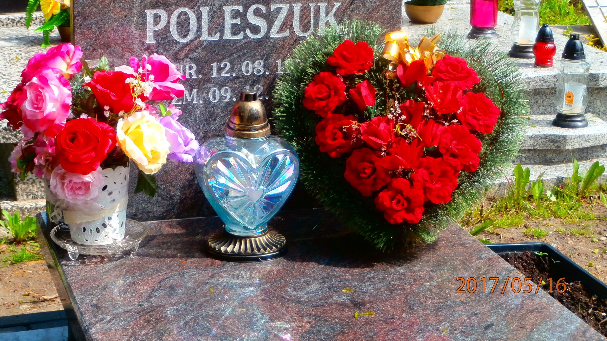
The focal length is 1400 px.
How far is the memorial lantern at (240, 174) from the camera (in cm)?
257.4
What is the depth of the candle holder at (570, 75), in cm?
419.0
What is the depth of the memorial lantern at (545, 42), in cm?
476.8
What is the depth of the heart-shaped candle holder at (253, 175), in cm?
257.4
